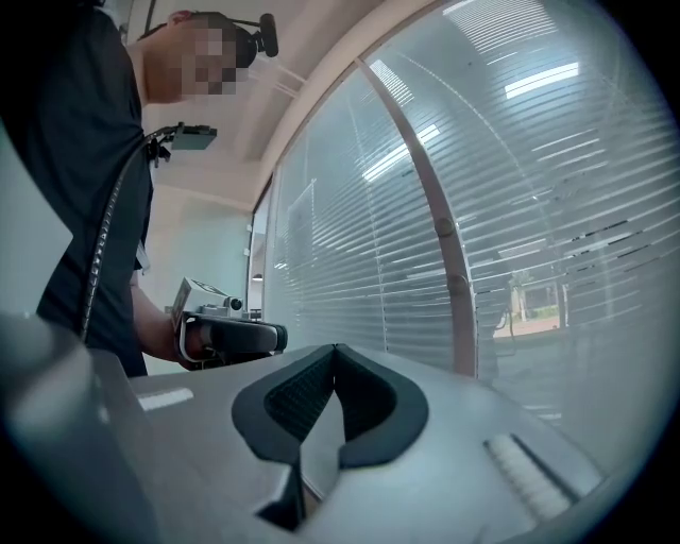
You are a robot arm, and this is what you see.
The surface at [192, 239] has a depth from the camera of 5 ft.
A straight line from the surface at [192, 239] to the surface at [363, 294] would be 7 ft long.
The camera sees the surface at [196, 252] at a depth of 5 ft.
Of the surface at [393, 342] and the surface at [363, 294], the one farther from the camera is the surface at [363, 294].
